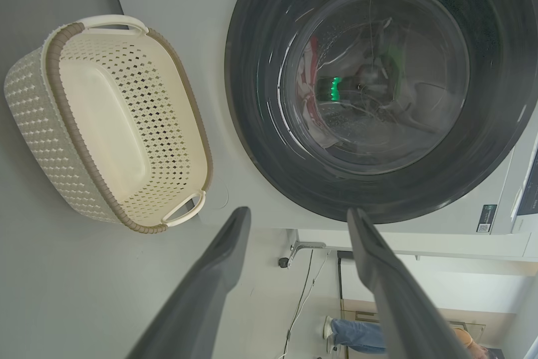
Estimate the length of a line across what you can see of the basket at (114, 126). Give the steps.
Real span ~ 29.0 cm
Edges: (67, 25), (162, 230)
Apparent span = sqrt((162 - 67)**2 + (230 - 25)**2) = 226 px
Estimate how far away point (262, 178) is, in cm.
53.1
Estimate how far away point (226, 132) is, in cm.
49.8
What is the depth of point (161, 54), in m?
0.392
